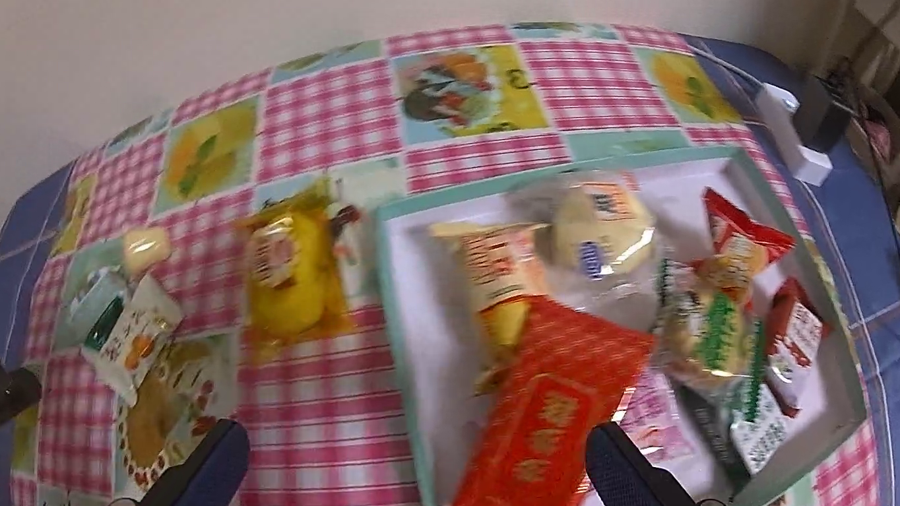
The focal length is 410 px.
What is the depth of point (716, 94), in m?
0.293
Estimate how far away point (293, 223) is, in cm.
23.6
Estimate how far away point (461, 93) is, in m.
0.312
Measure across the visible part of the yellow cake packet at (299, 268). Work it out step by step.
Actual size ≈ 5.6 cm
Endpoints: (245, 278), (336, 262)
Size in pixels = √((336 − 245)² + (278 − 262)²) = 92 px
